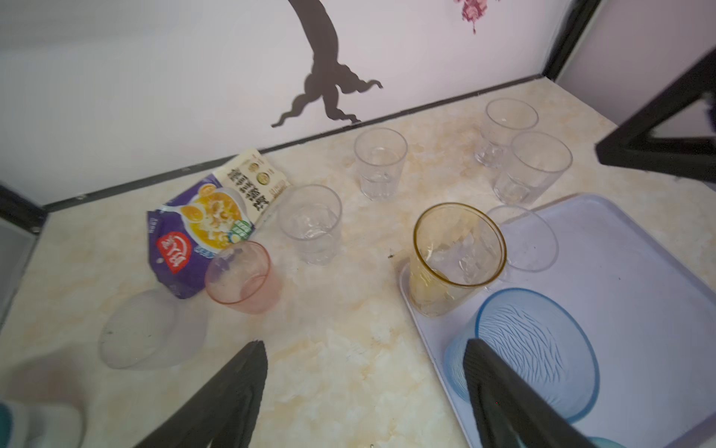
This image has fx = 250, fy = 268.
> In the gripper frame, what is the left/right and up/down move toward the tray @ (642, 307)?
368 millimetres right, 161 millimetres down
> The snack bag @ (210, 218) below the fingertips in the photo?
no
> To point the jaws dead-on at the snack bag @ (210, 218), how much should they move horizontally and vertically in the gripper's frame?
247 millimetres left, 105 millimetres down
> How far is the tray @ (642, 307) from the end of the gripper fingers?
438 millimetres
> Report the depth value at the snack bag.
413 millimetres
